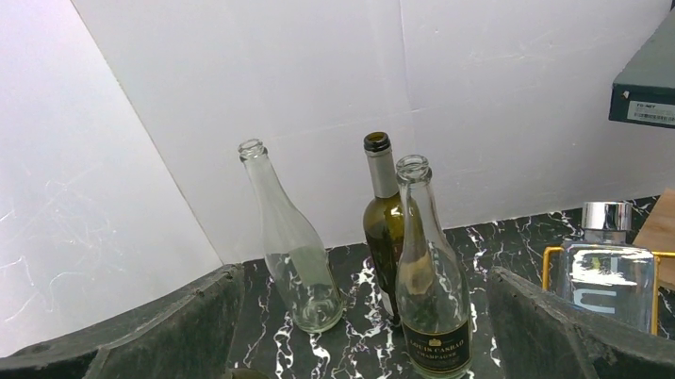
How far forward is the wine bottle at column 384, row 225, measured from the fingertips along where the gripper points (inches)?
8.7 inches.
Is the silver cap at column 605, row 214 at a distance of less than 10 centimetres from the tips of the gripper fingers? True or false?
False.
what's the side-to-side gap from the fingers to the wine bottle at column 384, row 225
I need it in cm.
Right 1.9 centimetres.
